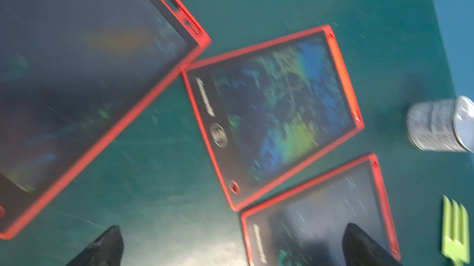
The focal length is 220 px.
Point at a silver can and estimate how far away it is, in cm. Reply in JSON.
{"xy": [444, 125], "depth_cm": 30.5}
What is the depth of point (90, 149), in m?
0.179
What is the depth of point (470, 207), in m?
0.400
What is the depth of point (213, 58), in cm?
23.2
